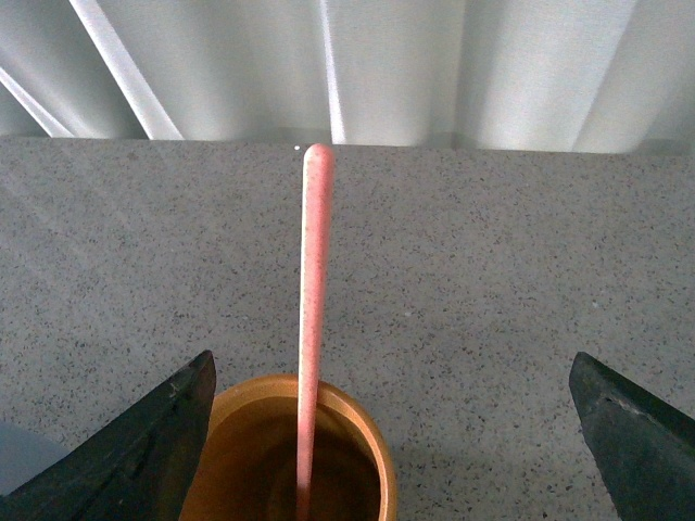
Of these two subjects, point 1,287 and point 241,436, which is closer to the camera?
point 241,436

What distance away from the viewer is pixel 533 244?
0.333 meters

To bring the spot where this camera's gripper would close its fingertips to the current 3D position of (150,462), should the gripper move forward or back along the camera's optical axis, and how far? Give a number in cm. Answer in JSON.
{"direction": "back", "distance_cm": 2.8}

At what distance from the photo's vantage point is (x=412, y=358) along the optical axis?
29.3cm

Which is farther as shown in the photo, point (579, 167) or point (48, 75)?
point (48, 75)

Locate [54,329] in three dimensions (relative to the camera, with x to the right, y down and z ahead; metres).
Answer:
(-0.232, 0.050, 0.338)

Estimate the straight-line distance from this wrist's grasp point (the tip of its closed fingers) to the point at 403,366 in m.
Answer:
0.198

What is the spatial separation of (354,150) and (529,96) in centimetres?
15.7

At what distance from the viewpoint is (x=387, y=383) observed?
0.937ft

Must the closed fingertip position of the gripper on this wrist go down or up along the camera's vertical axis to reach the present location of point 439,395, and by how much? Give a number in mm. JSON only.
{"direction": "down", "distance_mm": 61}

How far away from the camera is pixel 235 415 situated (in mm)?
162

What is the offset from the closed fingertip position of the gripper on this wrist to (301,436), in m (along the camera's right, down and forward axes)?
(-0.025, 0.039, 0.055)

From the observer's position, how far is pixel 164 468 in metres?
0.077

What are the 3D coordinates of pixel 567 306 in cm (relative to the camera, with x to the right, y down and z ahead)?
(15.4, 2.9, 30.3)

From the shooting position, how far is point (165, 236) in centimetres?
37.8

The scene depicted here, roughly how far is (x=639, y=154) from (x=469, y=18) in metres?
0.189

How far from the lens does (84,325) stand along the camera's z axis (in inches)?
13.28

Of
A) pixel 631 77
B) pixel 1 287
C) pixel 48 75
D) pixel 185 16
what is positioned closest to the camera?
pixel 631 77

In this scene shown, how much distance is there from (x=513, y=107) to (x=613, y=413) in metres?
0.337

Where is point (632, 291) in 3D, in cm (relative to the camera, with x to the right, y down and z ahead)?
(20.1, 1.8, 30.4)

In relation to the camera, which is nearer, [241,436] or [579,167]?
[241,436]

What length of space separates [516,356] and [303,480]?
179 millimetres

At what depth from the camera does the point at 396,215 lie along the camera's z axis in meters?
0.364

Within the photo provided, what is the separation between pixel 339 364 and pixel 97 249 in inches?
9.66

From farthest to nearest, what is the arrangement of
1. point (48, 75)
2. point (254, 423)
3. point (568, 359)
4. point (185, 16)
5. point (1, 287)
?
point (48, 75), point (1, 287), point (185, 16), point (568, 359), point (254, 423)

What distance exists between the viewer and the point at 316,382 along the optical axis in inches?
5.88

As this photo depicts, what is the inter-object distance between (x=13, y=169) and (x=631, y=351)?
0.587 m
